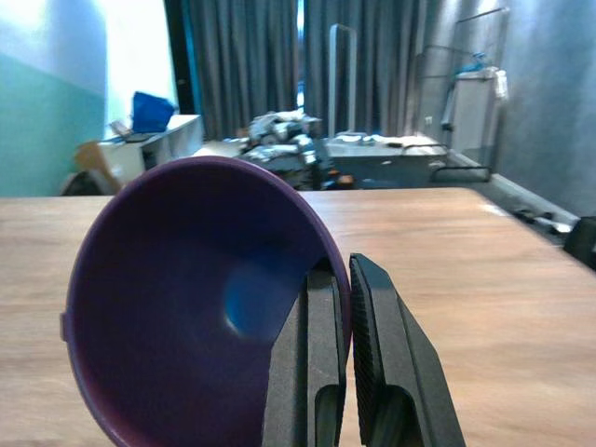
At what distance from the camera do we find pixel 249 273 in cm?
13.5

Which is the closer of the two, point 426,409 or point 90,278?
point 426,409

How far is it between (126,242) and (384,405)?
0.084 m

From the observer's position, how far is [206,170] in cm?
9.8

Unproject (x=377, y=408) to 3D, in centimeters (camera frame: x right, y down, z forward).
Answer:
(1.3, 3.2, 6.2)

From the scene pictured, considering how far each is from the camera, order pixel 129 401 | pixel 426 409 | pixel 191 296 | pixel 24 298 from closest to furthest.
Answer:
pixel 426 409
pixel 129 401
pixel 191 296
pixel 24 298

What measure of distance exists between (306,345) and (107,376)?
0.216ft

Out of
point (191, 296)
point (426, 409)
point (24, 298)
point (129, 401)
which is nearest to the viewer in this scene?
point (426, 409)

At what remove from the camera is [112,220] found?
10.3 centimetres

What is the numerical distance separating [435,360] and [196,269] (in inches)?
3.50

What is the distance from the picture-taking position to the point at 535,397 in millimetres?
285

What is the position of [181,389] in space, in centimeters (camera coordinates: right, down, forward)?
(-3.5, 5.1, 11.2)

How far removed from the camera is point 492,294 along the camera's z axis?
0.415 meters

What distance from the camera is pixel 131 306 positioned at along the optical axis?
0.379 ft

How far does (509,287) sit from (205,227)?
0.417 metres

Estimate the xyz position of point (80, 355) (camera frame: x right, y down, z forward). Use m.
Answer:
(-0.058, 0.036, 0.099)

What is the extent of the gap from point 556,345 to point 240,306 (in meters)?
0.335

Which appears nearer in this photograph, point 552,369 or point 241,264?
point 241,264

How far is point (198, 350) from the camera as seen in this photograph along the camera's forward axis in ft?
0.414

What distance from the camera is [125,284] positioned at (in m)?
0.113

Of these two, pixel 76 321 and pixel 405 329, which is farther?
pixel 76 321

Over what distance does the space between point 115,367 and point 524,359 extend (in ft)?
1.103

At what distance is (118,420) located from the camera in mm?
93
